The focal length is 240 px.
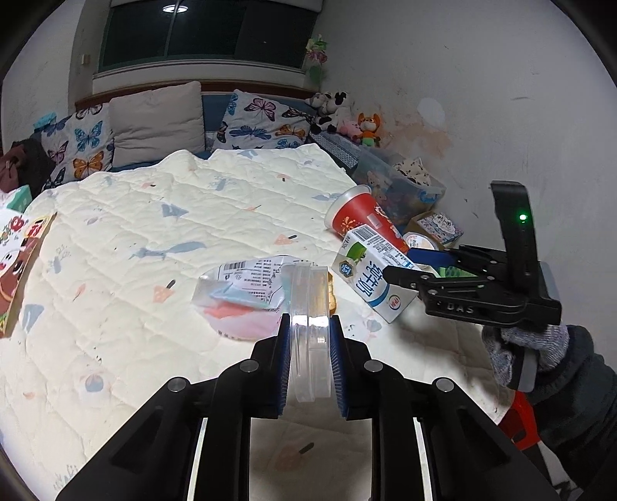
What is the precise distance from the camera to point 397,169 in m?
1.037

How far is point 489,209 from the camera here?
2.772ft

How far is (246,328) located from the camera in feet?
0.691

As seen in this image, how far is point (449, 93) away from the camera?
826mm

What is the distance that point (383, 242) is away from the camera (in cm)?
27.4

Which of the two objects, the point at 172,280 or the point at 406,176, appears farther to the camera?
the point at 406,176

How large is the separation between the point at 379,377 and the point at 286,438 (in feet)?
0.471

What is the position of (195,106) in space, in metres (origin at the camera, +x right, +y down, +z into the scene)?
(-0.667, -0.934, 1.081)

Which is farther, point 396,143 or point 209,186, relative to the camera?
point 396,143

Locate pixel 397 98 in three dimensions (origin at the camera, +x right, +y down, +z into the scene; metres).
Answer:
(0.553, -1.007, 1.126)

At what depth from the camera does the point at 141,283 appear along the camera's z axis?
0.735 ft

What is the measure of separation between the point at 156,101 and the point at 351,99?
50.27 inches

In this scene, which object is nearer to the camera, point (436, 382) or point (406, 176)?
point (436, 382)

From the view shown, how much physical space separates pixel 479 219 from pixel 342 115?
111.0cm

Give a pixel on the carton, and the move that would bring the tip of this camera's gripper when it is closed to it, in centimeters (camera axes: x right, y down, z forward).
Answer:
(370, 281), offset (7.4, -1.2, 13.9)

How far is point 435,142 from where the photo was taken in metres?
1.011

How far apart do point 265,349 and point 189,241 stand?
25.1cm

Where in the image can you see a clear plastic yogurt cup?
[311, 339]

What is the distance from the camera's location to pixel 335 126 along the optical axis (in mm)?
1420
